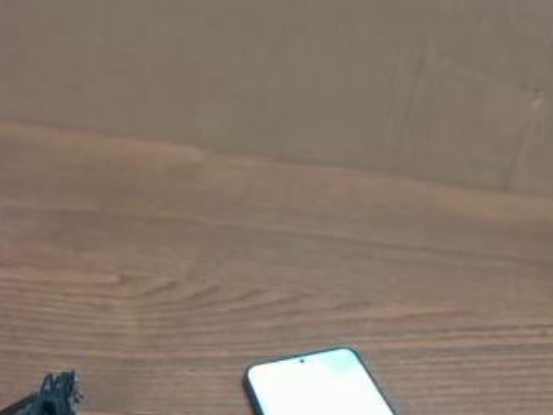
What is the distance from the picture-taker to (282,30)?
0.57 m

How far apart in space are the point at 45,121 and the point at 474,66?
18.76 inches

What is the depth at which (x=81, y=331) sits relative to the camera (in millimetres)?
345

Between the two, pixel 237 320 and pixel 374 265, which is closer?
pixel 237 320

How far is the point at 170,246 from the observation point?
0.44m

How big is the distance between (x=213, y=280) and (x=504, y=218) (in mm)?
345

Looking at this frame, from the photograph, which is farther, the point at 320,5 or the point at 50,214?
the point at 320,5

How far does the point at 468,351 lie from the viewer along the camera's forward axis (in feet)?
1.21

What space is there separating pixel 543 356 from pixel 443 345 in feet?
0.26

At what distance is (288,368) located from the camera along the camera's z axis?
321 millimetres

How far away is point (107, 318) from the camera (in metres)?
0.36

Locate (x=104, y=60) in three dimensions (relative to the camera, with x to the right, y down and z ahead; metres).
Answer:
(-0.177, -0.153, 0.587)

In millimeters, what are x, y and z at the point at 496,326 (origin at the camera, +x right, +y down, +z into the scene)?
(171, 93, 397)

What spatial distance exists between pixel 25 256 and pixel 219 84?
0.28 m

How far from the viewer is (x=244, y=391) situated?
0.32m

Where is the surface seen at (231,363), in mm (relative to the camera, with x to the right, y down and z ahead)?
(-27, 97, 335)

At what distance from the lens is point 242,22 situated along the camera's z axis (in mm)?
566

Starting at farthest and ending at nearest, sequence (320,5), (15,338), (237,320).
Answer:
(320,5)
(237,320)
(15,338)

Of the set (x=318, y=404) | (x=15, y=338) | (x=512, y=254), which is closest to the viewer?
(x=318, y=404)

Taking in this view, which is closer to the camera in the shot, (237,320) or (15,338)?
(15,338)

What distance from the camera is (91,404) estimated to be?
0.30 meters

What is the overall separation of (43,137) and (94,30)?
0.402ft

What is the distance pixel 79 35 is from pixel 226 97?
15.8 centimetres
